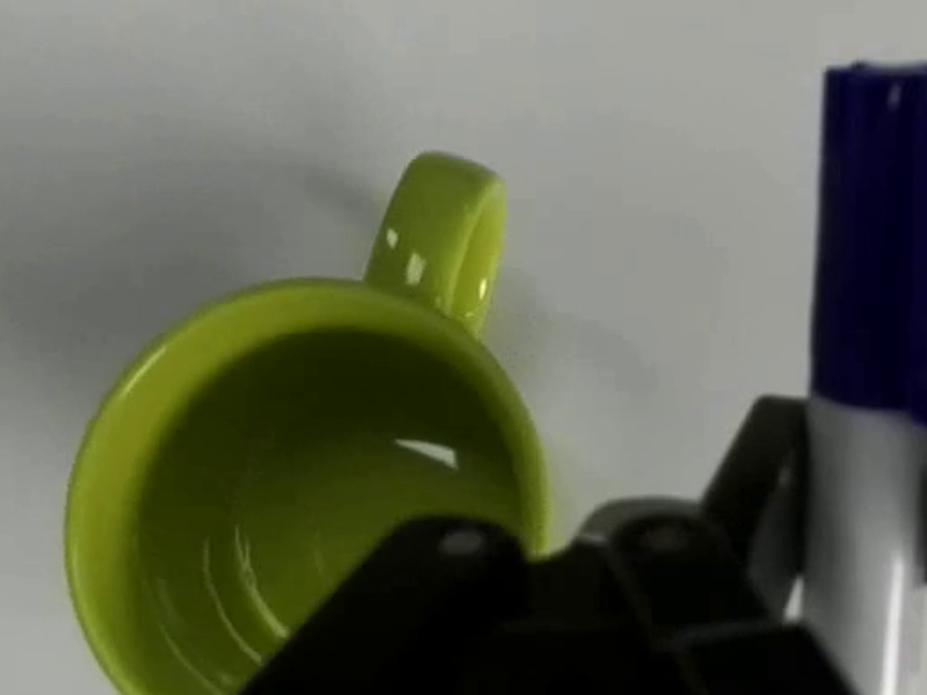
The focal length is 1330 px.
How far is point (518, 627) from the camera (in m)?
0.112
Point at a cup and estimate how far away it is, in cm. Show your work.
Position in the image: (104, 516)
Opposite edges: (66, 574), (488, 349)
Span in pixels = √((488 − 66)² + (574 − 349)²) = 478 px
True span ≈ 8.2 cm
Distance = focal length × true span ÷ span in pixels = 1330 × 8.2 ÷ 478 = 22.8 cm
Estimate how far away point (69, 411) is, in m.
0.328
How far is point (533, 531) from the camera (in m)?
0.256
